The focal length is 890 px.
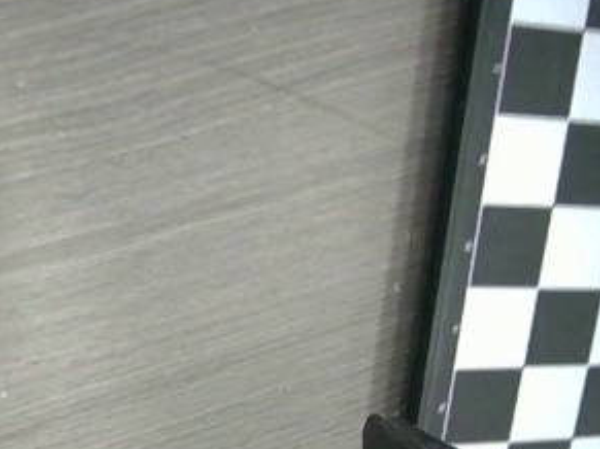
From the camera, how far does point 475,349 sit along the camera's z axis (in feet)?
1.330

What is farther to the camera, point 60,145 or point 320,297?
point 320,297

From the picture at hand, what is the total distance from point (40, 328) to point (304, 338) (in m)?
0.115

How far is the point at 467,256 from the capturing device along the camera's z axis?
39.7 centimetres

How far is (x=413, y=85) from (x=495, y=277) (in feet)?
0.291

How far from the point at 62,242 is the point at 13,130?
46 mm

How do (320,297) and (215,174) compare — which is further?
(320,297)

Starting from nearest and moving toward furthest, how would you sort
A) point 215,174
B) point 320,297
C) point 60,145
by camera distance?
point 60,145, point 215,174, point 320,297

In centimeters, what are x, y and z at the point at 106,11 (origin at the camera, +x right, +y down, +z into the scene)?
(-7.1, -7.7, 32.5)

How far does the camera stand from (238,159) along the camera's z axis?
0.358 metres

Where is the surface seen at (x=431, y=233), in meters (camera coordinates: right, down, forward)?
(0.054, 0.005, 0.407)

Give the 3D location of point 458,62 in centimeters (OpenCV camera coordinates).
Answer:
(6.2, -6.6, 39.9)

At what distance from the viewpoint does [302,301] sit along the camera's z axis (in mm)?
382

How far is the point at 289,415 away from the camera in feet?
1.275

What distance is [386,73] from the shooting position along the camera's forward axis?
0.383m

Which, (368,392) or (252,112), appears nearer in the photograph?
(252,112)

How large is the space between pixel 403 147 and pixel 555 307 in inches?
3.98

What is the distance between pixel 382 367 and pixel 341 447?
1.59 inches

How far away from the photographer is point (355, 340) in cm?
39.8

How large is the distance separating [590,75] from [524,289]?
9.2cm

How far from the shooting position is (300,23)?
0.362 m

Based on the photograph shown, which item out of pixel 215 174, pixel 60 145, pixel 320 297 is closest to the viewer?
pixel 60 145

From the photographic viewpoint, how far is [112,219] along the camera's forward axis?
1.107ft
